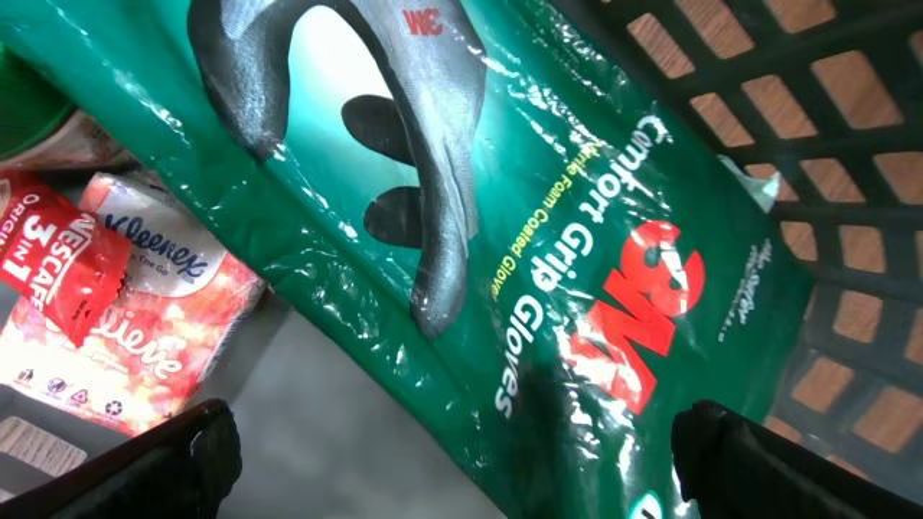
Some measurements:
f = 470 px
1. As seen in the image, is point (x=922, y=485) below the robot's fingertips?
Yes.
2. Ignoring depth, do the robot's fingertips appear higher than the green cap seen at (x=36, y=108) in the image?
No.
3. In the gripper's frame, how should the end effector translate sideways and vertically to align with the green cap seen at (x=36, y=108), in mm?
In the end effector's frame, pointing the fingers straight at the green cap seen at (x=36, y=108) calls for a shift of 82 mm left and 59 mm up.
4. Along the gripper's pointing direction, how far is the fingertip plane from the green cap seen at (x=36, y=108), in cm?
2.3 cm or so.
